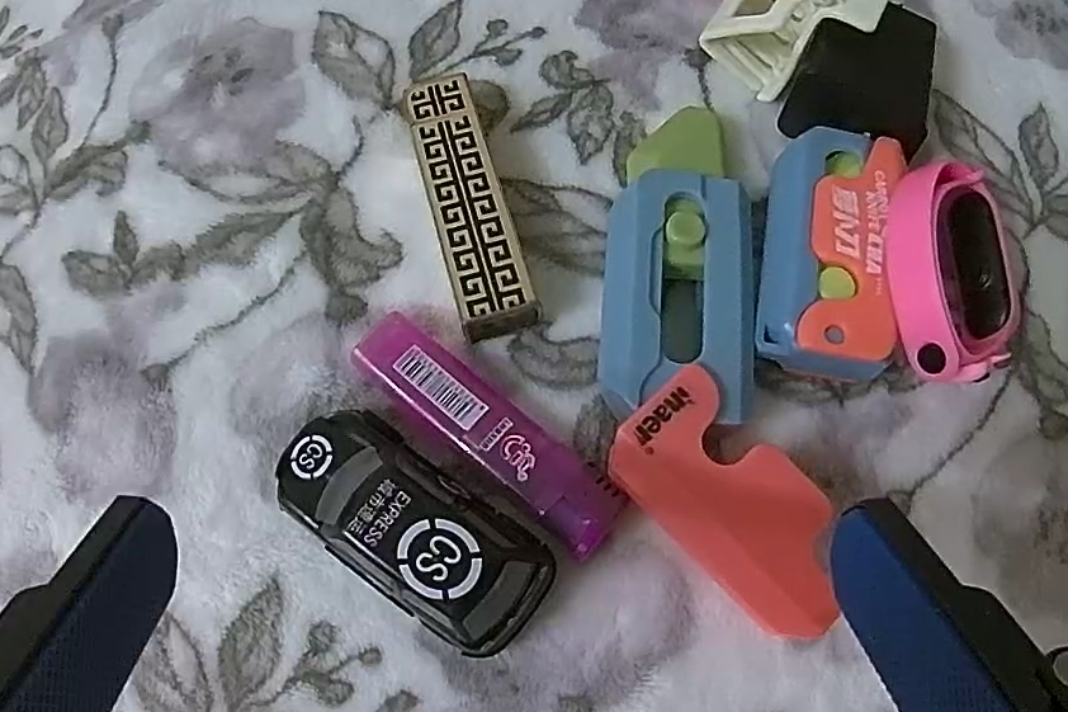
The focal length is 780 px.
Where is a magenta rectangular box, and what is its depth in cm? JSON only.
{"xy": [442, 391], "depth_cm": 19.4}
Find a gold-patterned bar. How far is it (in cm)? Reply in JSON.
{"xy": [477, 236], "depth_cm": 20.7}
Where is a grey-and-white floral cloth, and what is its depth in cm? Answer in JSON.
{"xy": [41, 202], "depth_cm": 24.2}
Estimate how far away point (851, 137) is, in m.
0.204
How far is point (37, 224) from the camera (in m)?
0.239
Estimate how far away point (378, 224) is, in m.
0.228
